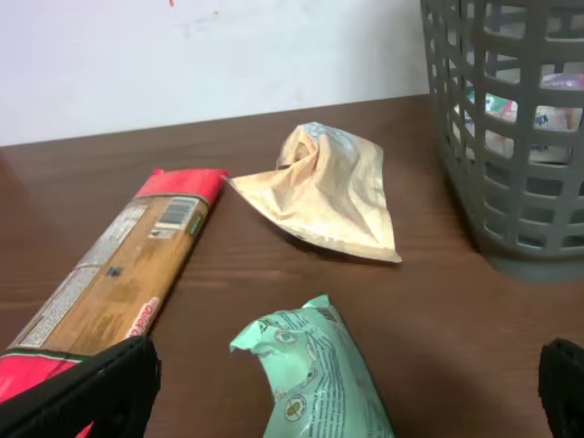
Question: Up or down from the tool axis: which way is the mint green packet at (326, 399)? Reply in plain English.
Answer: Move the gripper down.

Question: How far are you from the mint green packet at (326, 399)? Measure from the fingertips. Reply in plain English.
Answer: About 117 mm straight-line.

